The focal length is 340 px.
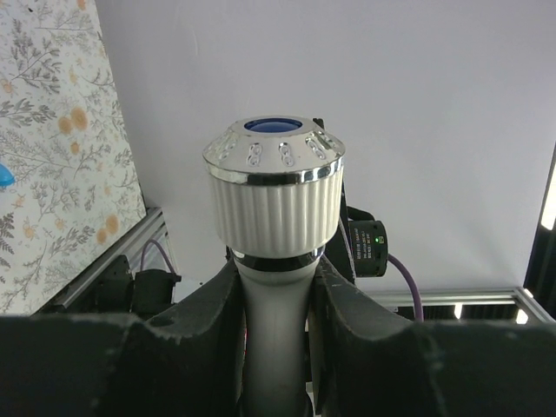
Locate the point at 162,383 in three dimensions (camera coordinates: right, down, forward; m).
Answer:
(-0.017, 0.025, 0.049)

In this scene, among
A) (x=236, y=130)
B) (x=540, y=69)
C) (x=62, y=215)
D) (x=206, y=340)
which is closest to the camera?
(x=206, y=340)

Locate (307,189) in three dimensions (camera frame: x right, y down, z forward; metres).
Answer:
(0.006, -0.005, 0.085)

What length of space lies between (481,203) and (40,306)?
2.942 ft

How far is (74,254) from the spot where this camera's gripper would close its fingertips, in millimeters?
530

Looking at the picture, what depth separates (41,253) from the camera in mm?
485

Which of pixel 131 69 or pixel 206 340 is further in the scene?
pixel 131 69

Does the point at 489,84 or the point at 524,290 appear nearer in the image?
the point at 489,84

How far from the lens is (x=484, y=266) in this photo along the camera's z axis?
877 mm

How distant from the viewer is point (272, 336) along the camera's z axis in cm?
10.6

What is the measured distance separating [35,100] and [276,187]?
1.841ft

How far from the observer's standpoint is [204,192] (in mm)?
845

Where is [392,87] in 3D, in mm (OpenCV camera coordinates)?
(230, -258, 716)

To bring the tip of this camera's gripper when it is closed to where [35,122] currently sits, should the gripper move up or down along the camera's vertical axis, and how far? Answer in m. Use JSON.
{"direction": "up", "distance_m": 0.144}

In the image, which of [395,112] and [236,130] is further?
[395,112]

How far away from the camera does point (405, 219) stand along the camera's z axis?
83.9 centimetres

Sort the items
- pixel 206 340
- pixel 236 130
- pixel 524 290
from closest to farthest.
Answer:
pixel 206 340 → pixel 236 130 → pixel 524 290

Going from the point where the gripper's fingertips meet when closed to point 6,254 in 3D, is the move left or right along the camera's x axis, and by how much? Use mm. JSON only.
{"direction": "left", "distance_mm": 352}

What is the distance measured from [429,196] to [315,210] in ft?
2.619

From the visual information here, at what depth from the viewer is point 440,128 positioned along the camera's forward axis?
743 mm

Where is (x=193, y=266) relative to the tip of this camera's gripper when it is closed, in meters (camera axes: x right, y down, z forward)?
(-0.247, 0.138, 0.791)

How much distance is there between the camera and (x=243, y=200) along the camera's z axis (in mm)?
86

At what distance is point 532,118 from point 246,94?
0.617 m

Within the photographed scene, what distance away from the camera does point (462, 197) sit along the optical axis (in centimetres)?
80.5

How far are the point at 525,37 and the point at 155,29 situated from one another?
2.427ft

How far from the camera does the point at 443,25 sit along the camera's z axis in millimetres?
663

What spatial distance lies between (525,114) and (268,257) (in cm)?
84.2
